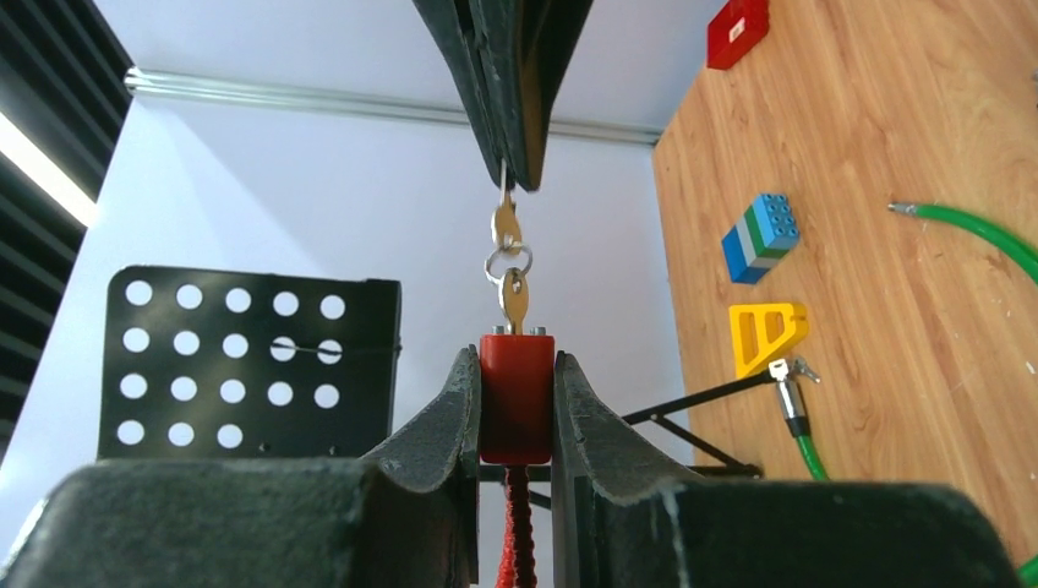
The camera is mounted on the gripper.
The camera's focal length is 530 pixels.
How long is the blue-and-green brick block from one end to the other, in mm? Roughly is fine. Reply in plain English.
=> I'd guess 102 mm.
Can you estimate how wide the blue-and-green brick block actually is, in mm? Roughly is fine. Reply in plain English.
=> I'd estimate 66 mm.
Farther one, the key near column 513, row 293 or the red box near column 737, row 30? Reply in plain English.
=> The red box, it's more distant.
Can you tell how far the blue-and-green brick block is from the camera, in mm? Roughly is fine. Reply in plain English.
=> 597 mm from the camera.
